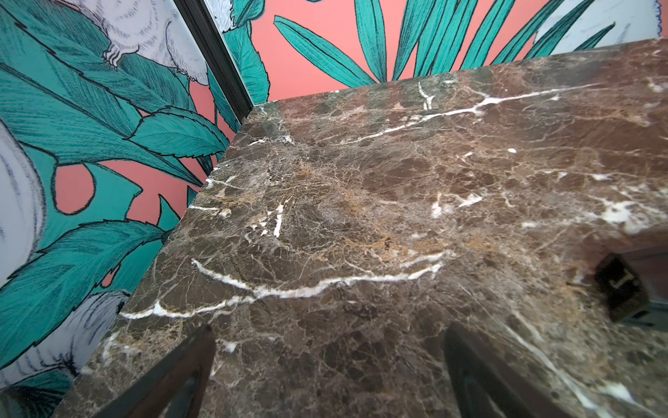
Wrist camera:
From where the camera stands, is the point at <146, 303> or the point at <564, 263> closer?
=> the point at <564, 263>
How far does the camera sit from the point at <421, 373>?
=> 137 millimeters
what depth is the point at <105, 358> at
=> 192 millimeters
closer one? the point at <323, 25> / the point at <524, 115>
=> the point at <524, 115>
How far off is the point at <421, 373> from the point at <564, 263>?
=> 116 millimeters
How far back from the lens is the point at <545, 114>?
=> 241 millimeters
